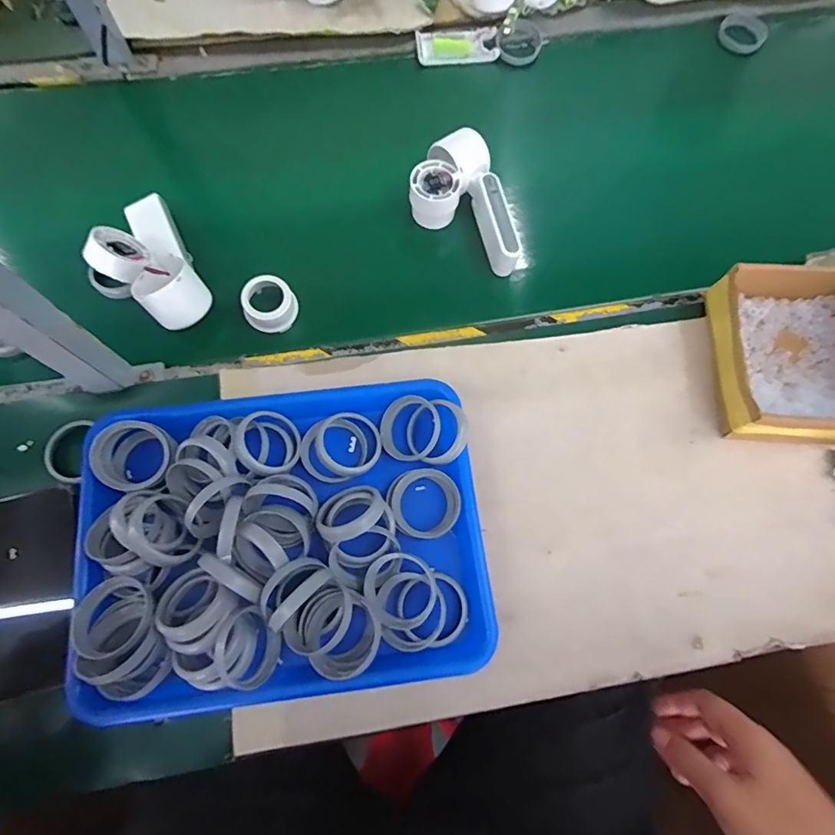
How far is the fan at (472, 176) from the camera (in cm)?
51.0
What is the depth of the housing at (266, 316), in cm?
48.1
